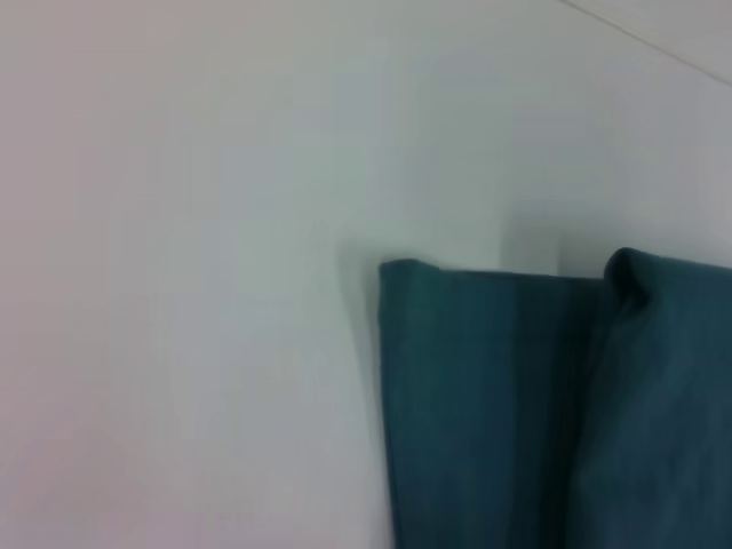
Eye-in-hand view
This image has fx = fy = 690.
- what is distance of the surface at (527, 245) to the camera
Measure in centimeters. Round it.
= 26
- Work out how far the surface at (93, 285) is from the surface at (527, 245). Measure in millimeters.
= 152
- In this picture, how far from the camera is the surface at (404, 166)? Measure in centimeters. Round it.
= 25
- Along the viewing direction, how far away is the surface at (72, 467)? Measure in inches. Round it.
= 7
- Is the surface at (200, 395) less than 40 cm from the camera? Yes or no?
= Yes.
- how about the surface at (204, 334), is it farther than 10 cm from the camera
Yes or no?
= Yes.
